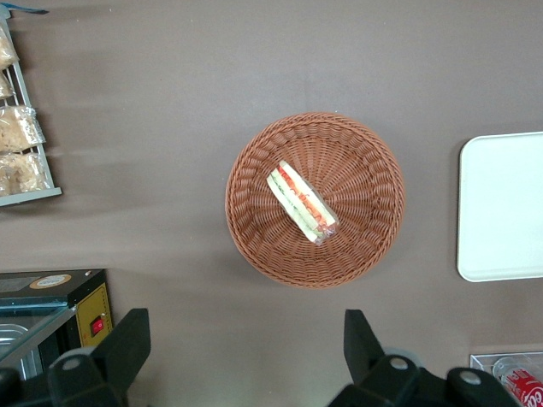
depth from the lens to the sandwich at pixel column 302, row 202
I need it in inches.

Approx. 20 in

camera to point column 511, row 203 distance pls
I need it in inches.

Approx. 23 in

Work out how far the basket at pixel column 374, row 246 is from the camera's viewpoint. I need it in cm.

Approx. 56 cm

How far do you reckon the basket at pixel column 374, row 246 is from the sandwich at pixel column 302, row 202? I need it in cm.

Approx. 16 cm

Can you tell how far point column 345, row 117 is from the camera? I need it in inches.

Approx. 20 in

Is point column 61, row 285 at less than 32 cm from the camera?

Nope

